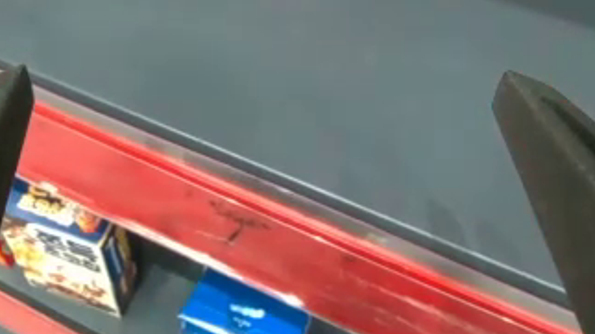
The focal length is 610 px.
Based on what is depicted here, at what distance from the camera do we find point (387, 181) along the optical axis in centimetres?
26.4

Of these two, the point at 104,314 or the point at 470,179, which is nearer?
the point at 470,179

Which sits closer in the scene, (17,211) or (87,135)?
(87,135)

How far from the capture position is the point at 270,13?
30.5 centimetres

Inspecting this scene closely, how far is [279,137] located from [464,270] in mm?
91

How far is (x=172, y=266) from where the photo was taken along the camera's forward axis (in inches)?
24.73

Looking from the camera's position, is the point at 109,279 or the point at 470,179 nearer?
the point at 470,179

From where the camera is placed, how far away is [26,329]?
0.624 m

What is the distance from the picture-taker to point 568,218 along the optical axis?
105mm

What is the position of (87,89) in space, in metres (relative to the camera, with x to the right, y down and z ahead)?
(-0.095, -0.035, 0.262)

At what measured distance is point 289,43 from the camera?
0.972ft

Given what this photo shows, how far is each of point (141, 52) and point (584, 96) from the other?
21.5 centimetres

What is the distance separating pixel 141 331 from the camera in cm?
59.1

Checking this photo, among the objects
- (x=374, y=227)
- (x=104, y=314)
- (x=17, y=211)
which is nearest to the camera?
(x=374, y=227)

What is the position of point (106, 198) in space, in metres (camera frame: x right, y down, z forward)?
(-0.093, 0.015, 0.285)

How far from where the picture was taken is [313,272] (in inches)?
10.77

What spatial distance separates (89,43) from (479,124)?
0.187m

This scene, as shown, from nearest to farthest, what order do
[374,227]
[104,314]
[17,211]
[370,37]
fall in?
[374,227] < [370,37] < [17,211] < [104,314]

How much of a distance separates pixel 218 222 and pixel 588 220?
19.3 centimetres

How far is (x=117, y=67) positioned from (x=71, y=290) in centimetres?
38.3

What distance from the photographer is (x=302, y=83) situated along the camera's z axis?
0.284 meters

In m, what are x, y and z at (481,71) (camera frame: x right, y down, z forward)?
(0.089, -0.048, 0.306)

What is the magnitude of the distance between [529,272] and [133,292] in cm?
44.4
